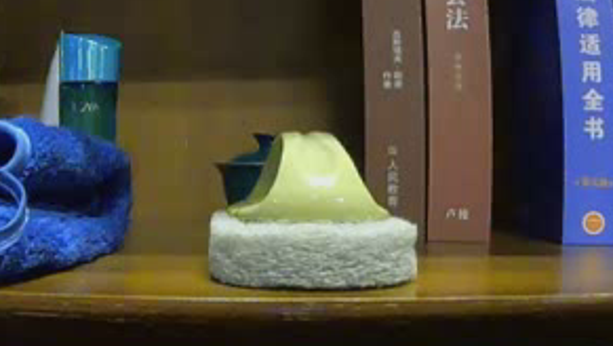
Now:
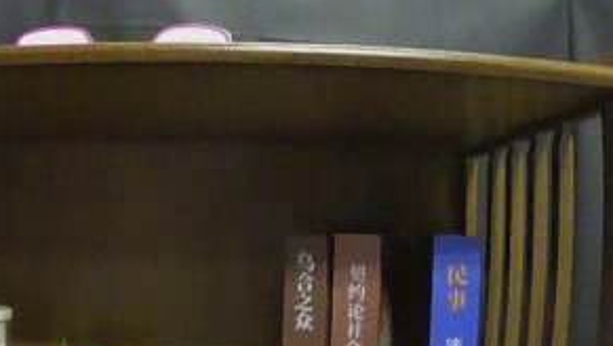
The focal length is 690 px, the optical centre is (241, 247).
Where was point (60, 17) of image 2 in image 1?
out of view
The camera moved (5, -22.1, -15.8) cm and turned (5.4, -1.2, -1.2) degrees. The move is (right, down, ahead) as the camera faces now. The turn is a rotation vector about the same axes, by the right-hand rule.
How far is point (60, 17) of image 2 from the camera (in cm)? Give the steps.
Same point in image 1: out of view, so can't triangulate
Estimated depth ≈ 101.4 cm
